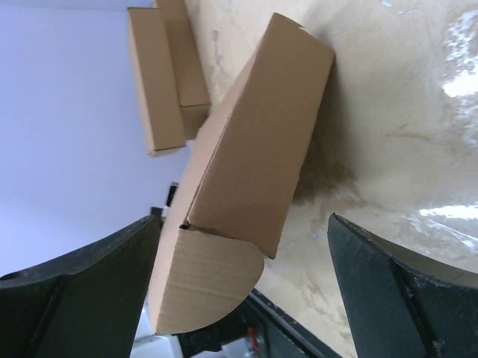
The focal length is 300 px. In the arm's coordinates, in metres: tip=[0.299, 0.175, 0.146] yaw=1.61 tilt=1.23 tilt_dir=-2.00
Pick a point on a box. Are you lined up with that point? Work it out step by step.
Box: at (228, 212)
Going straight down, the gripper lands at: (427, 179)
Offset right in the picture ≈ -0.036 m
Offset up in the picture ≈ -0.018 m
Picture right, in the arm's axes = (cos(yaw), sin(yaw)) = (cos(1.61), sin(1.61)) = (-0.039, 0.999)
Picture up, in the arm's axes = (-sin(yaw), cos(yaw)) = (-0.999, -0.039)
Move = offset right × picture right + offset up × picture up = -0.036 × (-0.039, 0.999) + (-0.018) × (-0.999, -0.039) = (0.019, -0.035) m
Target = tip + move = (0.299, 0.175) + (0.019, -0.035) = (0.318, 0.140) m
Length of the move = √(0.019² + (-0.035)²) = 0.040 m
Lined up (within 0.02 m)? 0.040 ≥ 0.02, so no
